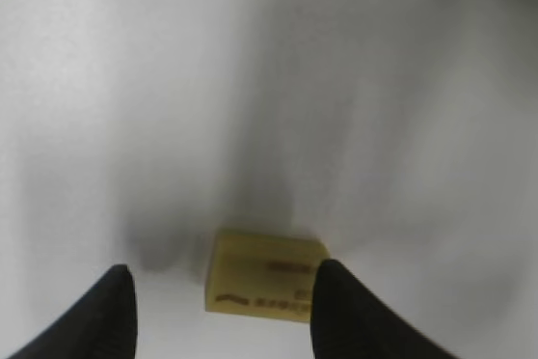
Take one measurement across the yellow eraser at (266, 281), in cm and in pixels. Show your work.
Actual size ≈ 2.2 cm
Edges: (262, 316), (272, 237)
Apparent size = √((272 - 262)² + (316 - 237)²) = 80 px
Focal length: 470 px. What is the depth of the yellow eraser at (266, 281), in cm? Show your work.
Distance from the camera = focal length × actual size / apparent size = 470 × 2.2 / 80 = 12.9 cm
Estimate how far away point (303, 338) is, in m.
0.144
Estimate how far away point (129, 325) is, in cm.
11.2
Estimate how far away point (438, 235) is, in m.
0.133
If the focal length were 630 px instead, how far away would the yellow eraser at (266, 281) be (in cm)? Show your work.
Distance from the camera = focal length × actual size / apparent size = 630 × 2.2 / 80 = 17.3 cm
